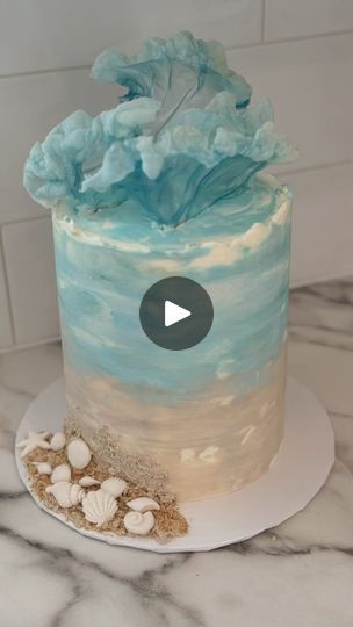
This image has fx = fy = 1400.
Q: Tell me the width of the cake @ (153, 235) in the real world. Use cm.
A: Somewhere near 15.6 cm.
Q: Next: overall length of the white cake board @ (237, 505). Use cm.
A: Probably 22.4 cm.
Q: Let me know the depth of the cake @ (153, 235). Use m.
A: 0.944 m from the camera.
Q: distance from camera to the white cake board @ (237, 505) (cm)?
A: Estimated at 101.5 cm.
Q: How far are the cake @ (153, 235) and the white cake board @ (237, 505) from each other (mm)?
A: Just about 213 mm.
